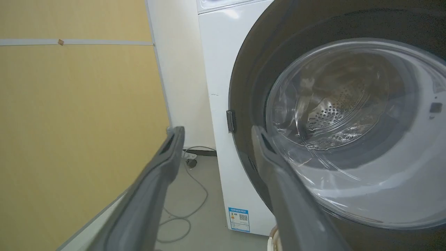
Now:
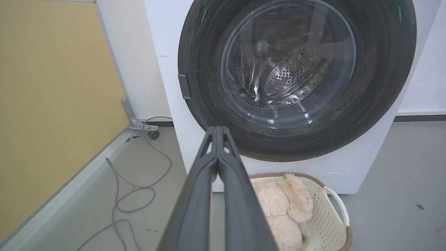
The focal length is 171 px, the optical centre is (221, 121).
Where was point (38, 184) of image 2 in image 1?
[88, 203]
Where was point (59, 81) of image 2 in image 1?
[119, 111]
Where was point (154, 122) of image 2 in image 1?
[193, 150]
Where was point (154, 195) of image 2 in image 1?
[190, 227]
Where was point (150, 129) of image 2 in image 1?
[188, 157]
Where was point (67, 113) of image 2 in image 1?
[121, 139]
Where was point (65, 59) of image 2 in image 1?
[126, 92]
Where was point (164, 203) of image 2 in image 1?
[199, 238]
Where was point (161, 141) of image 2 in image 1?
[198, 170]
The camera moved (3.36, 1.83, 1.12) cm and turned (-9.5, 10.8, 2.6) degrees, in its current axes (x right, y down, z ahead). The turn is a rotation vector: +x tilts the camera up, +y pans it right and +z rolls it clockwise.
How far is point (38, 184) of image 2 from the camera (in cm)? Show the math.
Same point in image 1: (88, 203)
Lens distortion: too large to triangulate
Depth ~ 62.1 cm
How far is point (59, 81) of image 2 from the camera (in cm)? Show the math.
Same point in image 1: (119, 111)
Lens distortion: too large to triangulate
Depth ~ 69.1 cm
